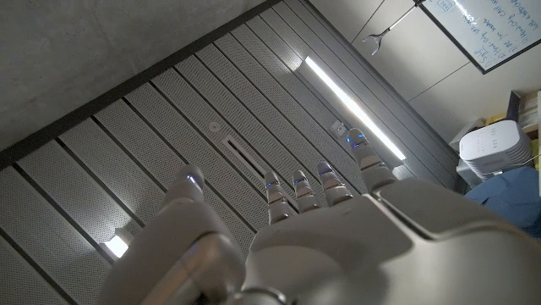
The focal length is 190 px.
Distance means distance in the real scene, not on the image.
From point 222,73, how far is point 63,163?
114.4cm

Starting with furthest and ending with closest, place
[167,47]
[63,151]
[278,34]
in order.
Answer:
1. [278,34]
2. [167,47]
3. [63,151]

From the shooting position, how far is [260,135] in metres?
1.491

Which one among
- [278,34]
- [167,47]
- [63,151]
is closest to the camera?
[63,151]

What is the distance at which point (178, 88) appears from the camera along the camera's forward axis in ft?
4.571

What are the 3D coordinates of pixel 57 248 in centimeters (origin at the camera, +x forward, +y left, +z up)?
(99.4, 113.6, -42.2)

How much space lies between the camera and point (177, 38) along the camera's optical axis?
4.470 ft

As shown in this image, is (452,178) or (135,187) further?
(452,178)

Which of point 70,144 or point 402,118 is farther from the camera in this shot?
point 402,118

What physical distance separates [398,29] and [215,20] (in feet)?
5.529

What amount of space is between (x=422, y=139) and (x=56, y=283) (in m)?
3.058

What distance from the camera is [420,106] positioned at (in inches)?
81.58

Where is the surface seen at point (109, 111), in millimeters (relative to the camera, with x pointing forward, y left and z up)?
(1217, 1051, 300)

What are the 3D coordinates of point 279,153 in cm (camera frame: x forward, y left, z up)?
(149.6, -6.4, 5.9)

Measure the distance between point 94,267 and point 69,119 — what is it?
31.68 inches

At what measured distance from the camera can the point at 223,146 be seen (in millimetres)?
1379

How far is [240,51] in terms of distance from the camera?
166.5 cm

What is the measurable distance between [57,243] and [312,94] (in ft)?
6.488

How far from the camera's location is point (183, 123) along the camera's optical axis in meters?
1.340

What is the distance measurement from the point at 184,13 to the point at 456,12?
1.903m

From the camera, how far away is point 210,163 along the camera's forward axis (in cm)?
132.2

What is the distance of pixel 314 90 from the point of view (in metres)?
1.793
